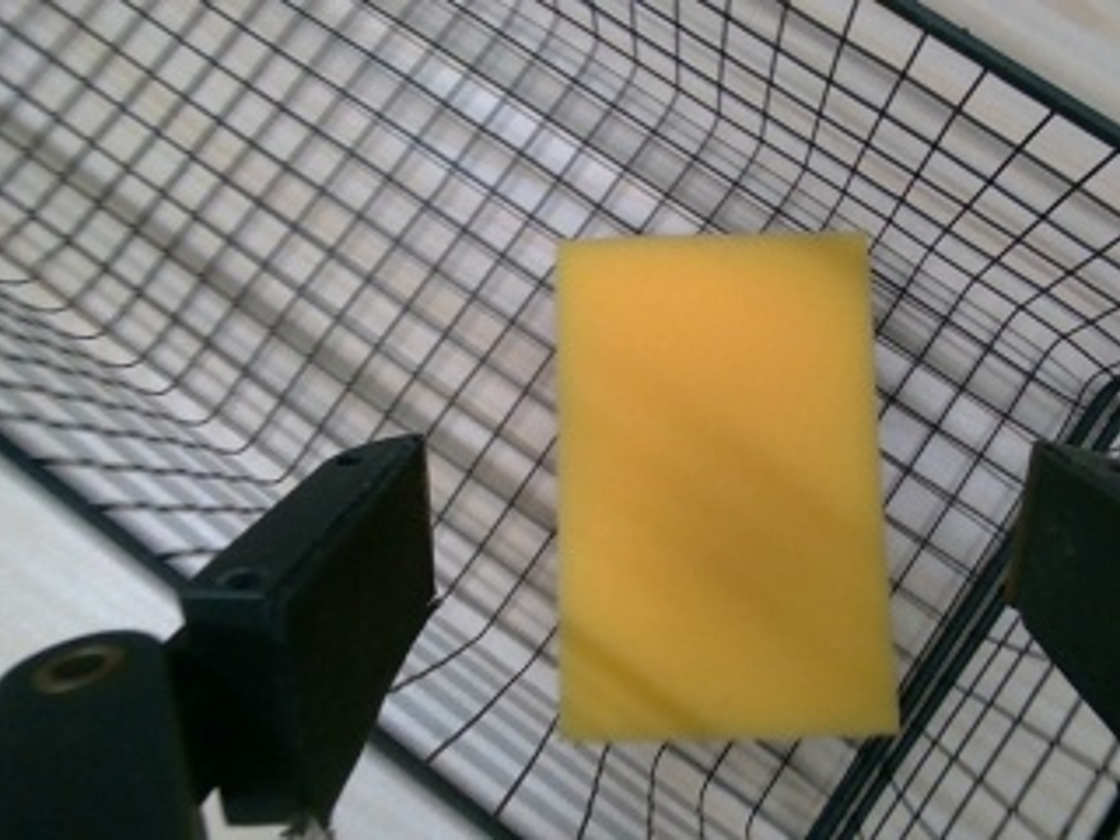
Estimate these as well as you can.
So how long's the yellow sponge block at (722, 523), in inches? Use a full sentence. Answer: Lengthwise, the yellow sponge block at (722, 523) comes in at around 4.1 inches.
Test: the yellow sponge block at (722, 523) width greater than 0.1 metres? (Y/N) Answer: N
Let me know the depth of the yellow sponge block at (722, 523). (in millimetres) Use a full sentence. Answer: The yellow sponge block at (722, 523) appears at a camera distance of 158 millimetres.
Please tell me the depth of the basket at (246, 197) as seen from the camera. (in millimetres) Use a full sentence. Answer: In this image, the depth of the basket at (246, 197) is roughly 207 millimetres.
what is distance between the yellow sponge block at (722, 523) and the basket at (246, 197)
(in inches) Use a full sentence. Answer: Between the yellow sponge block at (722, 523) and the basket at (246, 197), the distance is 6.2 inches.
